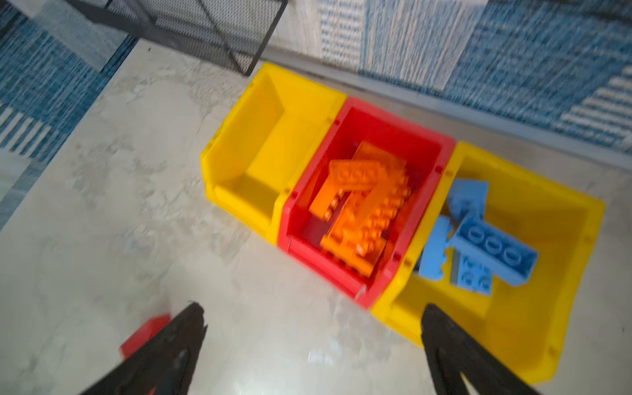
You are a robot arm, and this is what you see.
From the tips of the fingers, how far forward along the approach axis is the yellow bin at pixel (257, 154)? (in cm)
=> 26.5 cm
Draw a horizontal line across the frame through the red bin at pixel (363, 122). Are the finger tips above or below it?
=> below
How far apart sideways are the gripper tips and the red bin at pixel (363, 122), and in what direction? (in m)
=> right: 0.062 m
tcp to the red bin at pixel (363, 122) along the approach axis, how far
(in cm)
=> 20.4 cm
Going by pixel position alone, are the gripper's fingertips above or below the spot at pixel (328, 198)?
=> below
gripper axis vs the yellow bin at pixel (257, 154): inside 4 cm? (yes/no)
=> no
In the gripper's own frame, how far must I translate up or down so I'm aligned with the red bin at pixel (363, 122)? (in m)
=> up: 0.041 m
